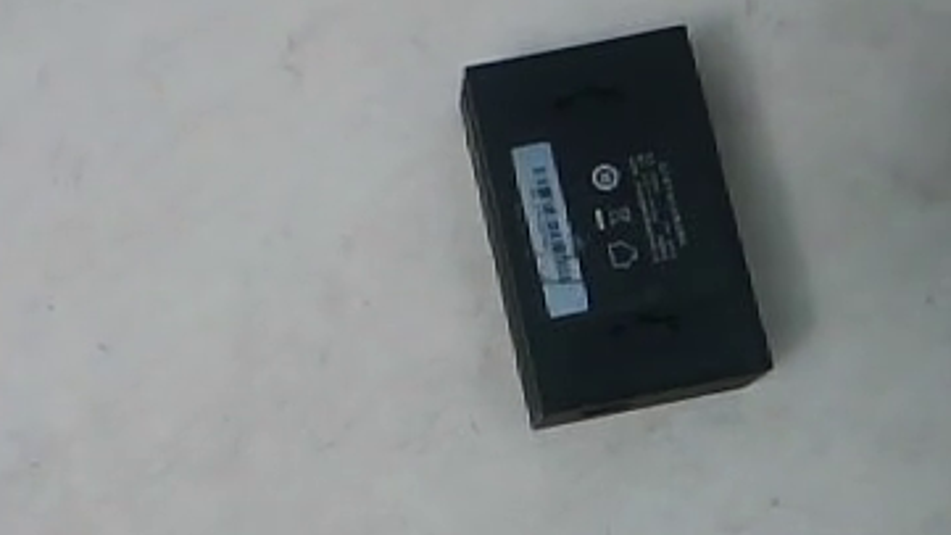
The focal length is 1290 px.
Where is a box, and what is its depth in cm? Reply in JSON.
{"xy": [615, 222], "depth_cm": 28.9}
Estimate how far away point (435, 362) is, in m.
0.306
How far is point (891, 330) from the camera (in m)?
0.309
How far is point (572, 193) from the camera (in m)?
0.290
